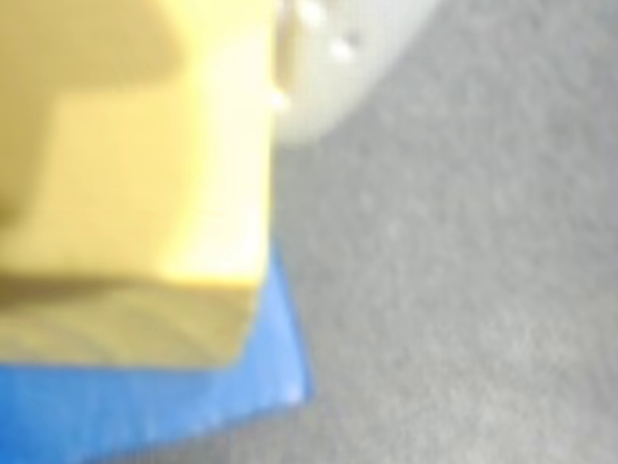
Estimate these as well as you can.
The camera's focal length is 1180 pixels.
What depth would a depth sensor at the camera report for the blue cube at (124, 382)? 77 mm.
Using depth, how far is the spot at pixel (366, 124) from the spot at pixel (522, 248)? 16 mm.
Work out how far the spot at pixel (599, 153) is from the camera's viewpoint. 100 mm.
